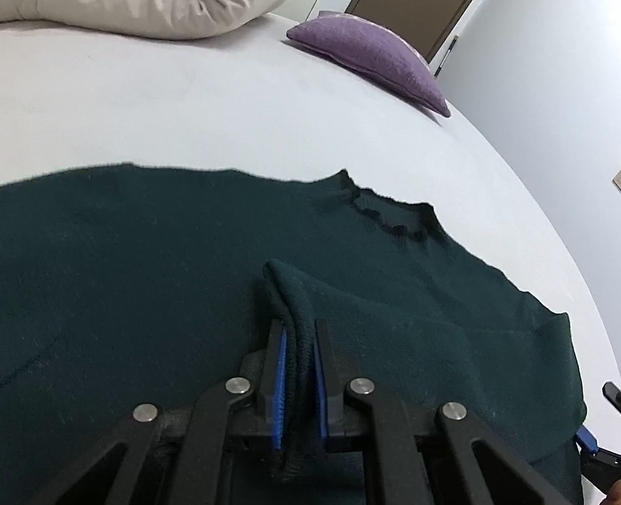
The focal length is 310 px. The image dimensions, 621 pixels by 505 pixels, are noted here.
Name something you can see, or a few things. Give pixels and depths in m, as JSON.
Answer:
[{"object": "purple cushion", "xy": [370, 54], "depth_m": 0.550}, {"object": "white bed", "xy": [148, 118], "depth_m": 0.202}, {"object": "dark green knit sweater", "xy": [123, 281], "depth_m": 0.111}]

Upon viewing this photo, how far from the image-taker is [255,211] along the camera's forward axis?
17.3cm

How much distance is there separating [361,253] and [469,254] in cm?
12.5

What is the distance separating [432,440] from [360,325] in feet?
0.267

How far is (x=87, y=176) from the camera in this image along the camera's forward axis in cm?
13.2

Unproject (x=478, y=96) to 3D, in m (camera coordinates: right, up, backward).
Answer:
(1.291, 1.168, -1.836)

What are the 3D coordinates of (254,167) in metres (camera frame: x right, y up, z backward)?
(-0.042, 0.064, -0.221)

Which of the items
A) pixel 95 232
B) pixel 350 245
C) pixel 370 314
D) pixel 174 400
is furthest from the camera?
pixel 350 245

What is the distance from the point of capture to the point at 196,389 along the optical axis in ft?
0.321

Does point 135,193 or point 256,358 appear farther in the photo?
point 135,193

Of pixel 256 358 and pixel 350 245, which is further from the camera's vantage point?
pixel 350 245

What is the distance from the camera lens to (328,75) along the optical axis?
481 millimetres

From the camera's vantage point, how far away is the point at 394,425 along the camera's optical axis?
62mm

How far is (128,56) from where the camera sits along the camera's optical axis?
25.4 cm

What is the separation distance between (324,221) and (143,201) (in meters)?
0.110

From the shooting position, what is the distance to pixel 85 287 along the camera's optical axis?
0.327 ft

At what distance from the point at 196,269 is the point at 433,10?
3.139 m

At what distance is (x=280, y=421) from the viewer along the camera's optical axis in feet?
0.231
